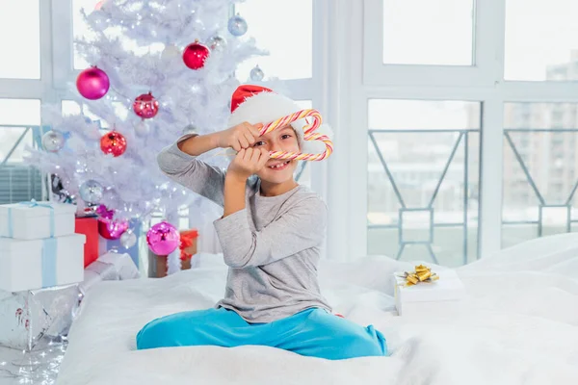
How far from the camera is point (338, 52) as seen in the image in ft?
10.0

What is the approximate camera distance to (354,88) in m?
3.10

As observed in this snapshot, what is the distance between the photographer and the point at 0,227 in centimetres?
221

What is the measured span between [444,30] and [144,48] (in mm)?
1385

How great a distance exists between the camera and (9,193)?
126 inches

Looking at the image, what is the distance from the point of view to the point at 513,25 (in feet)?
10.5

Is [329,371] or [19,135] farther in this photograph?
[19,135]

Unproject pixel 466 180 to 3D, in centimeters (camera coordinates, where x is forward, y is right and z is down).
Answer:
(333, 84, -6)

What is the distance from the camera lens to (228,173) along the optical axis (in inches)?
61.7

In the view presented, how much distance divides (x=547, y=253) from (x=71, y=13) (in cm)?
227

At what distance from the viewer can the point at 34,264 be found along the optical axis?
7.06 ft

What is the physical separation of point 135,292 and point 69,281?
24 centimetres

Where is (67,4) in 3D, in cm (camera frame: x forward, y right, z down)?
(318, -99, -85)

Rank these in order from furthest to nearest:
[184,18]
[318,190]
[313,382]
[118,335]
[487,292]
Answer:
[318,190]
[184,18]
[487,292]
[118,335]
[313,382]

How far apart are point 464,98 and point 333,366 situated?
6.81ft

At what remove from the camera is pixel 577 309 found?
185 cm

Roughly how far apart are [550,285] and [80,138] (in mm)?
1699

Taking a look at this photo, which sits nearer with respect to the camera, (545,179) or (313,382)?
(313,382)

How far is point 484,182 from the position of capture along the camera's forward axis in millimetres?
3240

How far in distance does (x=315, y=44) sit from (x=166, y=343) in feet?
6.36

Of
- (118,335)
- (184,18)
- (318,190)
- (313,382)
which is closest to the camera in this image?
(313,382)

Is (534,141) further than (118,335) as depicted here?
Yes

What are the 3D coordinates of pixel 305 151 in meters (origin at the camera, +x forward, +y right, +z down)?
(1.73, 0.04, -0.10)
